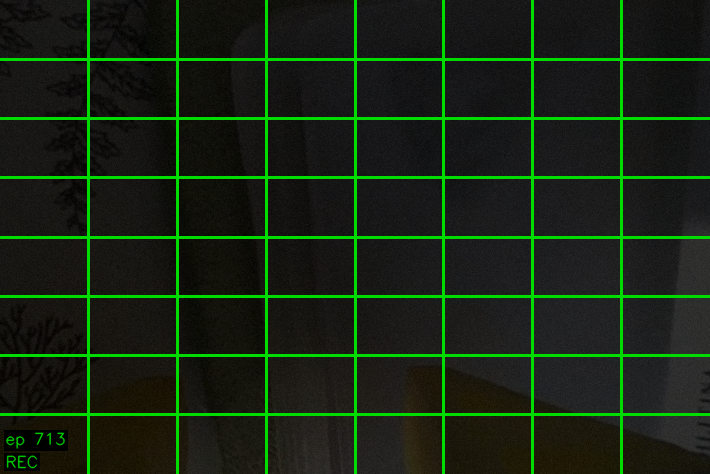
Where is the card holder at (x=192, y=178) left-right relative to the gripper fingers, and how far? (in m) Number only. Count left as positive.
0.013
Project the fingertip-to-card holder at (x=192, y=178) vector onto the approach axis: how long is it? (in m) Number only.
0.011
